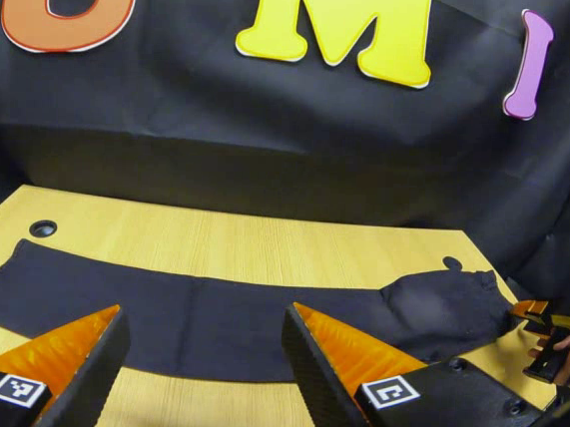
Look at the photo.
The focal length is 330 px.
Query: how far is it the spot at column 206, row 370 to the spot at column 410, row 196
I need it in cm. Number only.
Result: 56.2
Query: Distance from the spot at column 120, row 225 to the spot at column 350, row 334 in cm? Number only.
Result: 50.4
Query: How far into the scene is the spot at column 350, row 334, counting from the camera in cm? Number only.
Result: 12.5
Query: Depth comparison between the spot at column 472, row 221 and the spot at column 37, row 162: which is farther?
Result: spot at column 472, row 221
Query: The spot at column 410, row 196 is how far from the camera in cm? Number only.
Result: 67.2
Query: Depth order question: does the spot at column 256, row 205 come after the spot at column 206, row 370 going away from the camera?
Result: Yes.
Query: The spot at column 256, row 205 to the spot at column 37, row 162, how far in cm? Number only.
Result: 45.8
